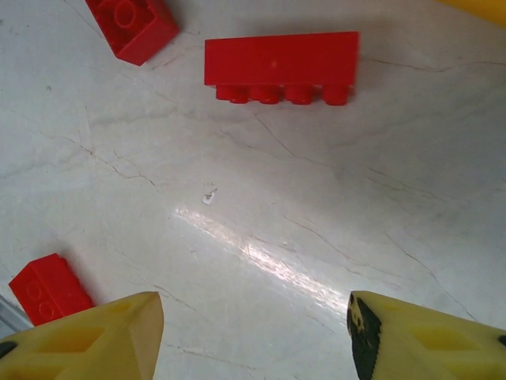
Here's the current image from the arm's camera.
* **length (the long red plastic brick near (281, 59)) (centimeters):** 6.4
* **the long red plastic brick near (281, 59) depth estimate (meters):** 0.124
